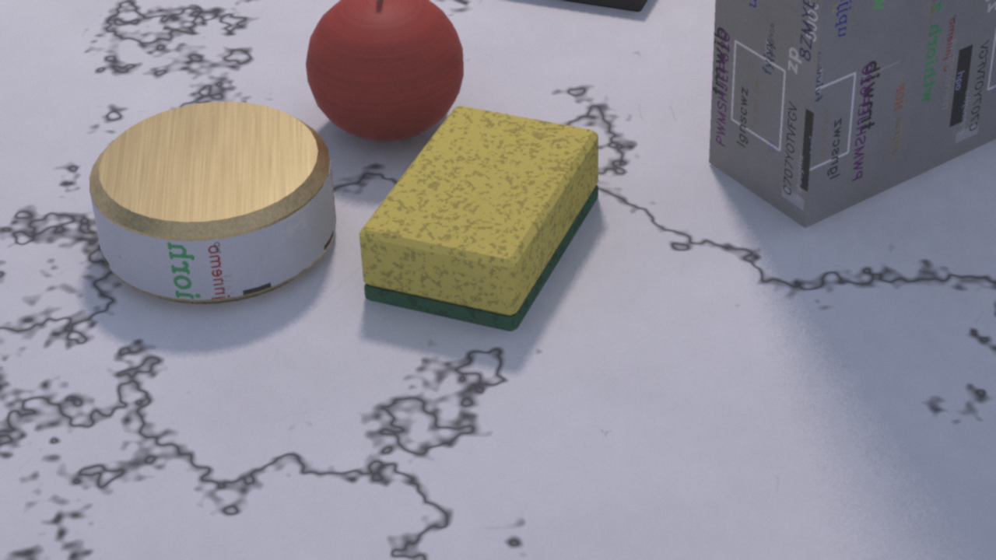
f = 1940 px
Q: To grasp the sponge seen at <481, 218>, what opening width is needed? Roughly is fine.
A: I'd put it at 7 cm.
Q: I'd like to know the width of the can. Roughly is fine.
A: My estimate is 8 cm.
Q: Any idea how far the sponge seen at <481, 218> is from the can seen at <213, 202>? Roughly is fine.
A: About 9 cm.
